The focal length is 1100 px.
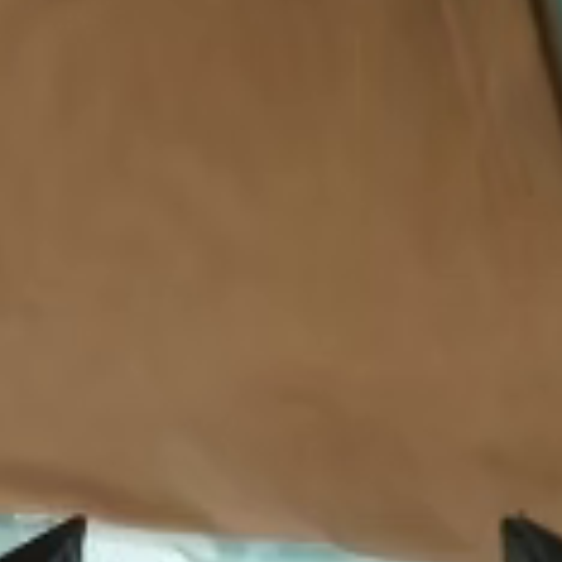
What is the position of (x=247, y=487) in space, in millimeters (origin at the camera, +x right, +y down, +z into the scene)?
(-10, 63, 332)

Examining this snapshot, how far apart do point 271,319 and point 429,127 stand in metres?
0.077

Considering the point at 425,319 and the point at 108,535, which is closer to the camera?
the point at 425,319

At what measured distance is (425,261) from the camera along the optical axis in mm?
260

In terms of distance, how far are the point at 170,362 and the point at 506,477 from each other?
11.0 cm

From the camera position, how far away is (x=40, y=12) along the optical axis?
0.309 meters

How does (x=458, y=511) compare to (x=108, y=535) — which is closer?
(x=458, y=511)

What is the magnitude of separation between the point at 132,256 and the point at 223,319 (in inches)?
1.41

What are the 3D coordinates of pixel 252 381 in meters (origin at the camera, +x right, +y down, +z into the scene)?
(-0.008, 0.029, 0.311)

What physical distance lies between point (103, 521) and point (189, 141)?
156 millimetres

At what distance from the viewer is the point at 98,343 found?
34.9 cm

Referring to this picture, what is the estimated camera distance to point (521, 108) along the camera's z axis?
0.759 ft

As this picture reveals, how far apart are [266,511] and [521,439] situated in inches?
3.87

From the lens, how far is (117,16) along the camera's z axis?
292 millimetres

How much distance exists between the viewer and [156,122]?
29.8 cm

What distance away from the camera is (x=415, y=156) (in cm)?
25.1

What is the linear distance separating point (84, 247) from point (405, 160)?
0.122 metres

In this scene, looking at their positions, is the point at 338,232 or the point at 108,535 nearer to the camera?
the point at 338,232

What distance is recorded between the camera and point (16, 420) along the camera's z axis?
394 mm

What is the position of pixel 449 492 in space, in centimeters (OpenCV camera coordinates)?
(4.3, 5.5, 28.1)

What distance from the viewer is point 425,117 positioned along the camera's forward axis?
24.6cm
